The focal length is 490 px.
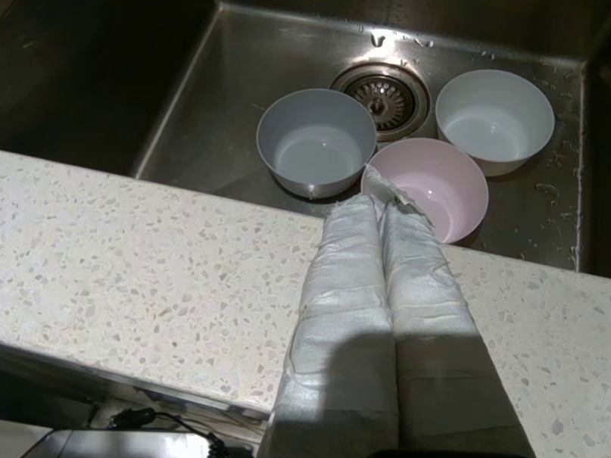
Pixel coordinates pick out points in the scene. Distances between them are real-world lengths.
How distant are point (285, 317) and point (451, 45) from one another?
492 mm

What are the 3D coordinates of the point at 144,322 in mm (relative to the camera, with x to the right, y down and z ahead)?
(-73, 43, 224)

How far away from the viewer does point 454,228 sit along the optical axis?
46.8 cm

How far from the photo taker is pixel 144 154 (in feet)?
1.741

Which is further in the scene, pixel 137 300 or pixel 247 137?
pixel 247 137

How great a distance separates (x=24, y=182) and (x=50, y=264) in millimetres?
51

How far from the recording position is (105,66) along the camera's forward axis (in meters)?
0.461

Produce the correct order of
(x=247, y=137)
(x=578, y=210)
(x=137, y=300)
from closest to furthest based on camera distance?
(x=137, y=300) → (x=578, y=210) → (x=247, y=137)

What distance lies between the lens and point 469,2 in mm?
544

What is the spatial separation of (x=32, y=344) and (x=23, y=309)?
18 mm

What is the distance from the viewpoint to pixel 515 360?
19.5cm

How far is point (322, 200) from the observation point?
50.5cm

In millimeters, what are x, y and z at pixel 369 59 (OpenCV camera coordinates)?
(76, -201, 584)

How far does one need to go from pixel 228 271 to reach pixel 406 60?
448mm

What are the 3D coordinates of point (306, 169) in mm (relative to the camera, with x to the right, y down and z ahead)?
(1, -62, 518)

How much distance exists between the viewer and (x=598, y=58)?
528mm

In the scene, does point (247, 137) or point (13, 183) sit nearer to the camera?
point (13, 183)

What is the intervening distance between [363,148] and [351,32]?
181 millimetres

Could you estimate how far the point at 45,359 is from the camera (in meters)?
0.234

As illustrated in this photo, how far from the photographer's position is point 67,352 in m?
0.220

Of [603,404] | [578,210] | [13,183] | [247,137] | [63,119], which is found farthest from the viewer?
[247,137]

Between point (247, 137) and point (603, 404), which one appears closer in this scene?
point (603, 404)

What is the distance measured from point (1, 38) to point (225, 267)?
0.273 metres
